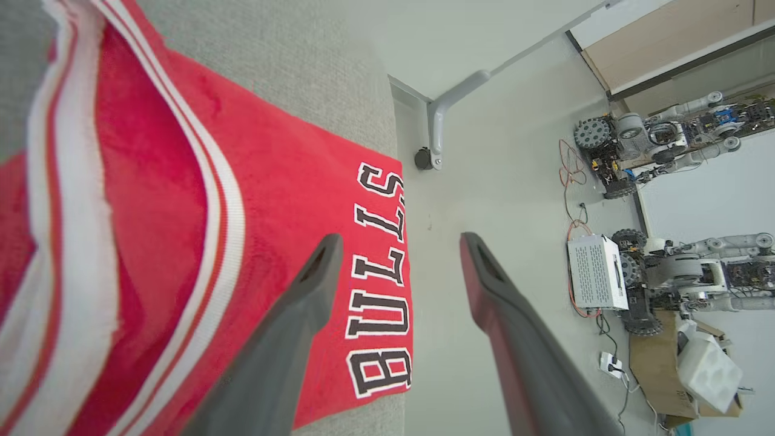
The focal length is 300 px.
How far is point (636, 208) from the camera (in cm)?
292.9
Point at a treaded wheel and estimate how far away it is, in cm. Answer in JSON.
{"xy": [622, 188], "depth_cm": 221.9}
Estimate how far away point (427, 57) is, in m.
0.696
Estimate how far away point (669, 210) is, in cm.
282.9
